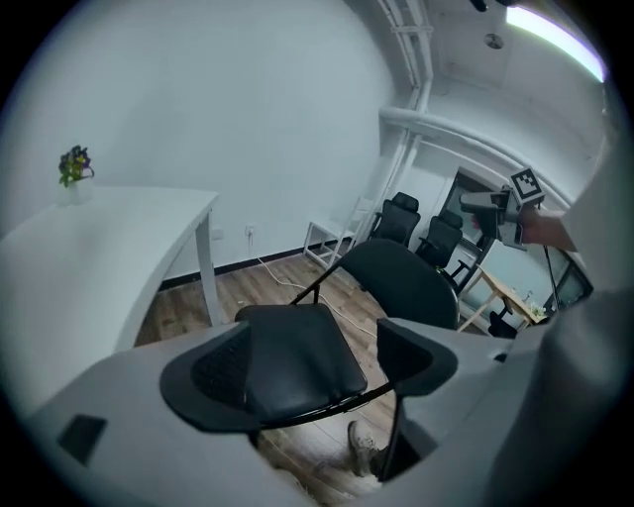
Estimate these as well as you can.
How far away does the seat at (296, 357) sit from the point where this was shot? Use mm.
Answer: Looks like 408 millimetres.
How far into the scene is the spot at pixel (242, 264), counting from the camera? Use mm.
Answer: Its depth is about 1219 millimetres.
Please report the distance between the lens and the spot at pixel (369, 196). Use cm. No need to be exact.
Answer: Around 235 centimetres.
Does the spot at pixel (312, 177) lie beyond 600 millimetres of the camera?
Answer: Yes
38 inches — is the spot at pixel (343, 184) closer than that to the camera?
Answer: No
